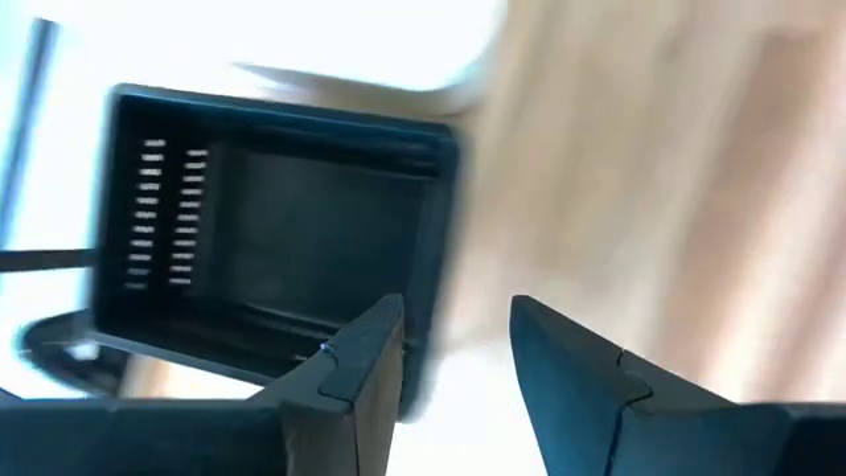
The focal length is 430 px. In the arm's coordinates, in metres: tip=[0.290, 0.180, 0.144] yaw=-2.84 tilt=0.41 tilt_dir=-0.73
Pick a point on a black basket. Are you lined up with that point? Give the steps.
Black basket: at (278, 202)
Spot straight below the gripper: (500, 271)
Gap right in the image ~ -0.132 m
Gap up in the image ~ 0.043 m
Image right, in the arm's axes = (cos(yaw), sin(yaw)) = (cos(-2.84), sin(-2.84)) = (-0.955, -0.297)
Image up, in the arm's axes = (-sin(yaw), cos(yaw)) = (0.297, -0.955)
Move = gap right * image right + gap up * image up = -0.132 * (-0.955, -0.297) + 0.043 * (0.297, -0.955) = (0.139, -0.002) m
Goal = tip + move = (0.290, 0.180) + (0.139, -0.002) = (0.429, 0.178) m
Length of the move = sqrt(0.139**2 + (-0.002)**2) = 0.139 m
Lined up (within 0.02 m)? 0.139 >= 0.02, so no
